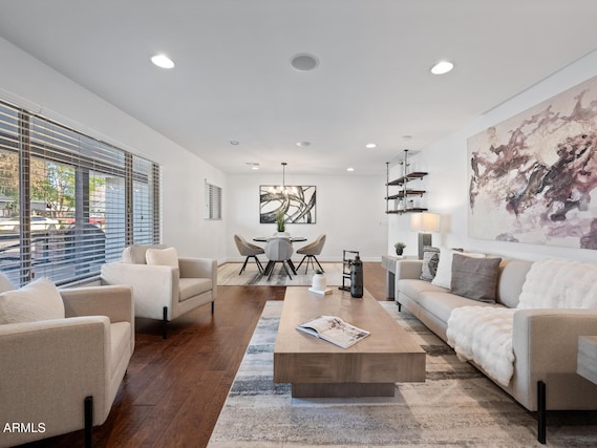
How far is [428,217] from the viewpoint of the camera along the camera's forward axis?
12.5ft

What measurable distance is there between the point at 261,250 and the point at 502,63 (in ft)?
15.3

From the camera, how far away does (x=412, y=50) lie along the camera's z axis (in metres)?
1.92

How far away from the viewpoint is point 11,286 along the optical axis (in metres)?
1.65

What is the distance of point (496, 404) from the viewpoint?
5.43 ft

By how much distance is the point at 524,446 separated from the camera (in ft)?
4.42

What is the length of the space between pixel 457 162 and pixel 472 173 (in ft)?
1.36

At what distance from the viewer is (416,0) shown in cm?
148

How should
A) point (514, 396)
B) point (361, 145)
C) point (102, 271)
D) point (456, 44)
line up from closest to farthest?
point (514, 396), point (456, 44), point (102, 271), point (361, 145)

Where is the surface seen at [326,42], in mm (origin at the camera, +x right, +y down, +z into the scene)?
(194, -1220, 1847)

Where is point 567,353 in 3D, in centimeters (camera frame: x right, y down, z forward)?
(140, 67, 139)

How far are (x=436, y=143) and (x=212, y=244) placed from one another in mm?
4816

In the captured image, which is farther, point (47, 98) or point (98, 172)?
point (98, 172)

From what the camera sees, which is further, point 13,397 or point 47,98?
point 47,98

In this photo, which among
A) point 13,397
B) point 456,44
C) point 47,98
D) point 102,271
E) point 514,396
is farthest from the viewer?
point 102,271

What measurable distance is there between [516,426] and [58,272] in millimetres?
3462

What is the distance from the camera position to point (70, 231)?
8.43ft

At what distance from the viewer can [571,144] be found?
204cm

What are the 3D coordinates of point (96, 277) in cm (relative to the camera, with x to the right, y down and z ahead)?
(-205, 54, 286)

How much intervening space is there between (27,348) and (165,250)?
6.74 feet

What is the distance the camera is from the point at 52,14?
65.5 inches

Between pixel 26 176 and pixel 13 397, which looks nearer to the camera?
pixel 13 397

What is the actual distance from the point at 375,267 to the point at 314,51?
17.8 ft
